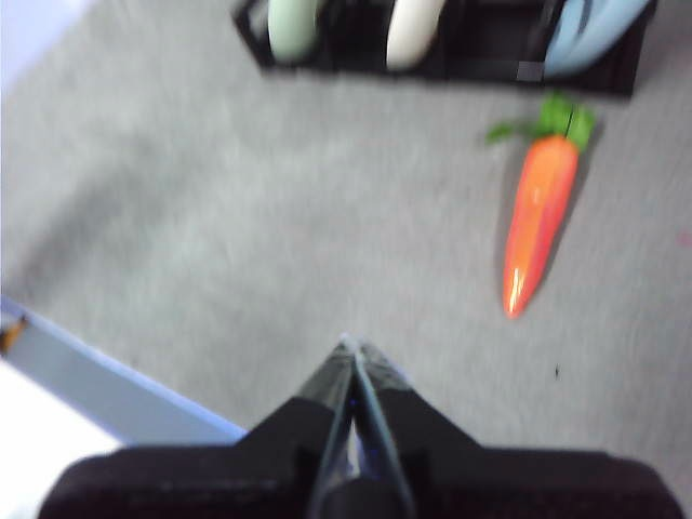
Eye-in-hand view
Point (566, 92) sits 434 millimeters from the camera.
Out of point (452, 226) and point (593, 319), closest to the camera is point (593, 319).
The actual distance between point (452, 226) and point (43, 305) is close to 418 millimeters.
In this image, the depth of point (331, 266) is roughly 419 millimeters.
